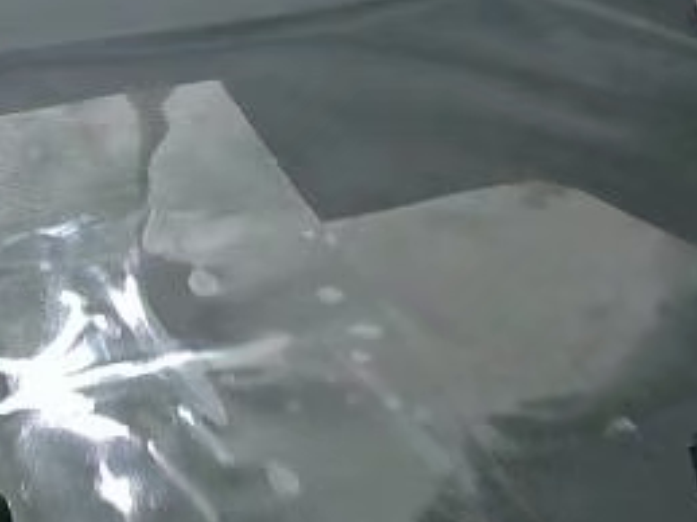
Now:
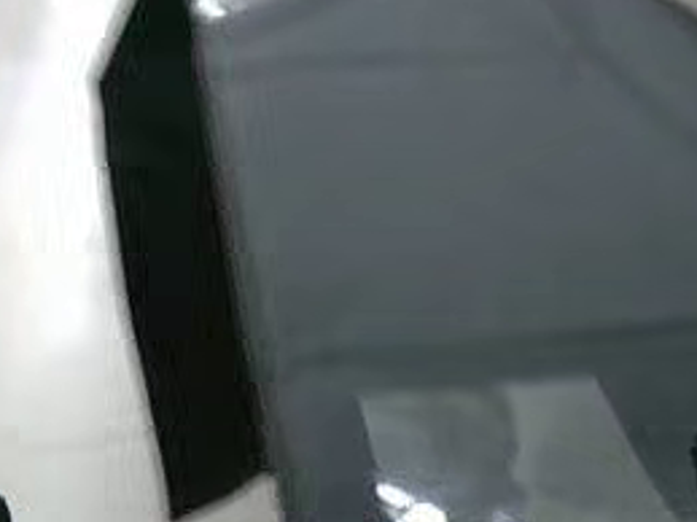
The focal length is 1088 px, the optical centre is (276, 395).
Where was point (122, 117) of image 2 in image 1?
out of view
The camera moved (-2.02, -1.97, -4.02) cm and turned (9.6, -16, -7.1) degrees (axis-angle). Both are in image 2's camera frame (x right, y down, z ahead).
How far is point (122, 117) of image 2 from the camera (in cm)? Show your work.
Match in image 1: out of view, so can't triangulate
Depth ≈ 75.9 cm
